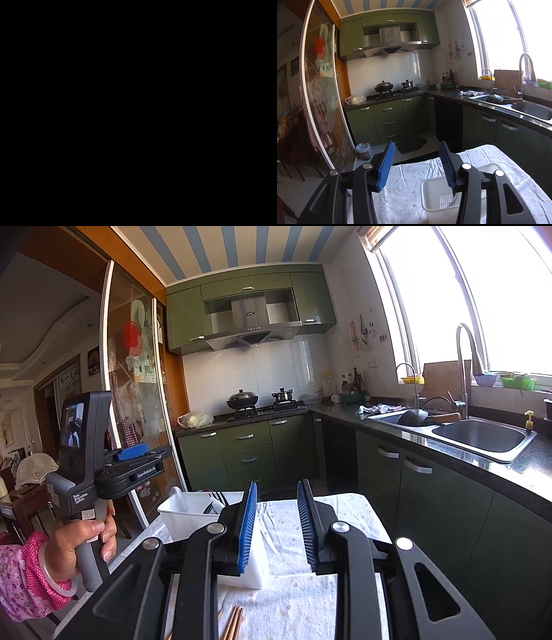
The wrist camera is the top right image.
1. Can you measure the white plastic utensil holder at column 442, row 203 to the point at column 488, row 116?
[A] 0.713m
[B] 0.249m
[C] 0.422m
A
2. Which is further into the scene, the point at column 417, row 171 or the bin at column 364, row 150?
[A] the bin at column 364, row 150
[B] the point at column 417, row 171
A
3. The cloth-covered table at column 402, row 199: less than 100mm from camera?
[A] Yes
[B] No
B
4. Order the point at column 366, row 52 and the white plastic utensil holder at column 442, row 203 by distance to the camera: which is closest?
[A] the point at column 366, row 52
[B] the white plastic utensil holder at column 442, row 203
B
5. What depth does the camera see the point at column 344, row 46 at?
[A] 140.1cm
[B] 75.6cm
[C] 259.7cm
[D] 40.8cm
A
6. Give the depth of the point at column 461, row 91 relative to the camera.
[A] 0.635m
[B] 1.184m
B
